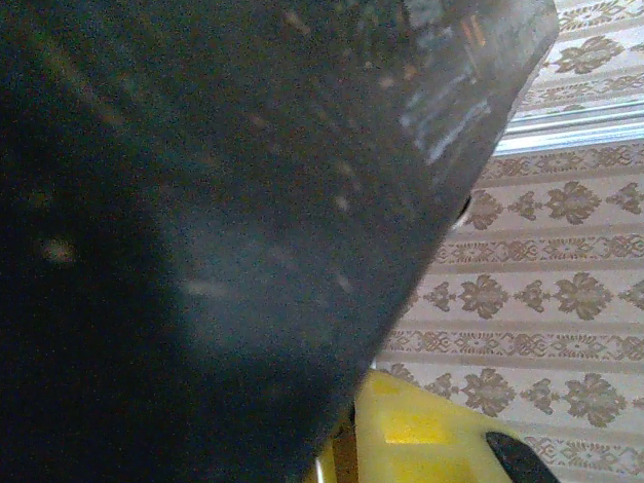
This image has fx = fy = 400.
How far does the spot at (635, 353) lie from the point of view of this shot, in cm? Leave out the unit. 53.0
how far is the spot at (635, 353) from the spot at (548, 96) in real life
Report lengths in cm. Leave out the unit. 37.5
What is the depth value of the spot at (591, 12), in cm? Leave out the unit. 42.3
